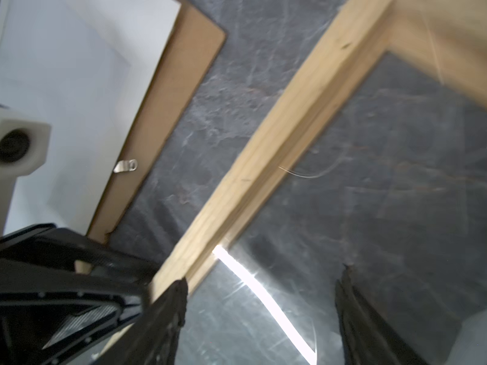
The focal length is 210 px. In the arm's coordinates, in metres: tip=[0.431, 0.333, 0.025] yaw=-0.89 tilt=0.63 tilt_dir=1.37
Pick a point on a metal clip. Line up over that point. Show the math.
Metal clip: pixel (126, 165)
Spot straight below the gripper: (268, 278)
Offset right in the picture: about -0.107 m
Offset up in the picture: about 0.058 m
Picture right, in the arm's axes = (cos(yaw), sin(yaw)) = (cos(-0.89), sin(-0.89)) = (0.629, -0.777)
Picture up, in the arm's axes = (-sin(yaw), cos(yaw)) = (0.777, 0.629)
Move = offset right * picture right + offset up * picture up = -0.107 * (0.629, -0.777) + 0.058 * (0.777, 0.629) = (-0.022, 0.120) m
Goal = tip + move = (0.431, 0.333) + (-0.022, 0.120) = (0.409, 0.453) m
Distance to move = sqrt((-0.022)^2 + 0.120^2) = 0.122 m
Lined up before the move (within 0.02 m)? 0.122 >= 0.02, so no
